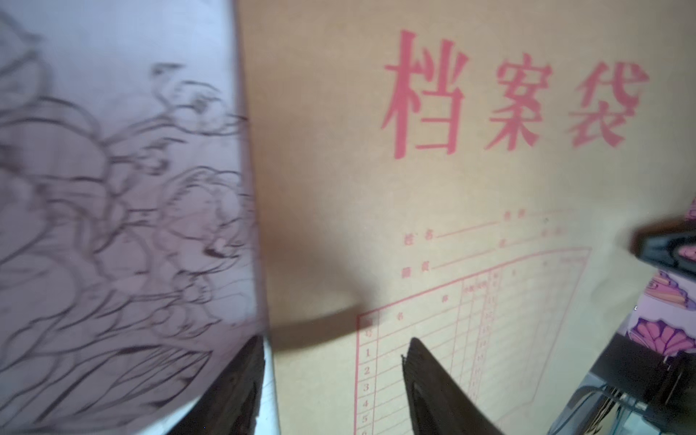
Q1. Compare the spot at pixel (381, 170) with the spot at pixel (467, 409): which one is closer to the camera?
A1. the spot at pixel (467, 409)

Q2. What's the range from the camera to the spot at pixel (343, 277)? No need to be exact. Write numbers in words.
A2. four inches

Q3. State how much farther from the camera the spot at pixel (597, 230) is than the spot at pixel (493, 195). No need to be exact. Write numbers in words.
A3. two inches

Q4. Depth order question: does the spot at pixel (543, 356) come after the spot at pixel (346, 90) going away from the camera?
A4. yes

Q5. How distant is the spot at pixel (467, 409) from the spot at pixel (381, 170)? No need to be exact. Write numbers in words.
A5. three inches

